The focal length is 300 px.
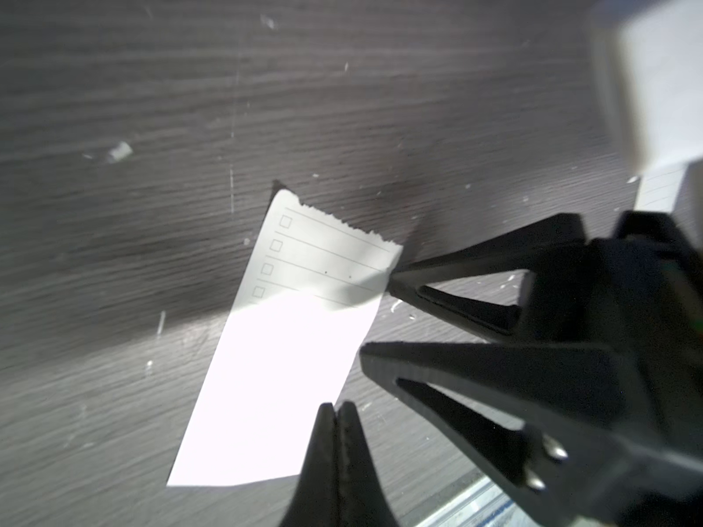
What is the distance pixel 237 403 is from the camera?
0.132 meters

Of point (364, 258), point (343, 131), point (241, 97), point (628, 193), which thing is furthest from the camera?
point (628, 193)

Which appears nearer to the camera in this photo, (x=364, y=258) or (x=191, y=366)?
(x=191, y=366)

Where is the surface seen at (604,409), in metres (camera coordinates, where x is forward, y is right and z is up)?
(0.072, 0.057, -0.031)

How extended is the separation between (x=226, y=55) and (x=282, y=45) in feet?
0.063

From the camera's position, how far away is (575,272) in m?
0.116

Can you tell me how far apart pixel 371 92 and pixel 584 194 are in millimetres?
176

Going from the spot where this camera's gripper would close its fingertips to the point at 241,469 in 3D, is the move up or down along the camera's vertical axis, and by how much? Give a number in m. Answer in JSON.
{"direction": "down", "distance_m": 0.048}

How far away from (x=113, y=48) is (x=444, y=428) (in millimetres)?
157

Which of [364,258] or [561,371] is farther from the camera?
[364,258]

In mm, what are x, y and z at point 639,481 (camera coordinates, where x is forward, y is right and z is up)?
(68, 60, -43)

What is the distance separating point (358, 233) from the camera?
134mm

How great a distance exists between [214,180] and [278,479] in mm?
149

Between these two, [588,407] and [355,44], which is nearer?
[588,407]

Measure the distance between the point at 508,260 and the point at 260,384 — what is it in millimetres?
117

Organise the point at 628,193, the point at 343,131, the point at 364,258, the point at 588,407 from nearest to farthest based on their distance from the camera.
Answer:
the point at 588,407, the point at 343,131, the point at 364,258, the point at 628,193

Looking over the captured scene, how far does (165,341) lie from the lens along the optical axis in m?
0.109

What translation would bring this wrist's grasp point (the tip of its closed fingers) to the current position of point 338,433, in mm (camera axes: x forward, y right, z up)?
(-17, 3, 5)

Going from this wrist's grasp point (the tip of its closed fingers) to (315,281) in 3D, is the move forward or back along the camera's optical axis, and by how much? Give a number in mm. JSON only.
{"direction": "forward", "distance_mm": 35}

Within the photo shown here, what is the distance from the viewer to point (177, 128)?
0.089 meters

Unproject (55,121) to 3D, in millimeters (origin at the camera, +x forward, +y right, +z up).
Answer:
(76, -83, 37)

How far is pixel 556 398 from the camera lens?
0.077 metres

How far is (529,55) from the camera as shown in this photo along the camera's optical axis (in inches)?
5.81

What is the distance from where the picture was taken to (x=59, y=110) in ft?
0.247

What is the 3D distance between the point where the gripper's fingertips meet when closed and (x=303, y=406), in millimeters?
61

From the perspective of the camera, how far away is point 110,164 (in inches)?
3.32

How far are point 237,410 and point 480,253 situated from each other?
4.91 inches
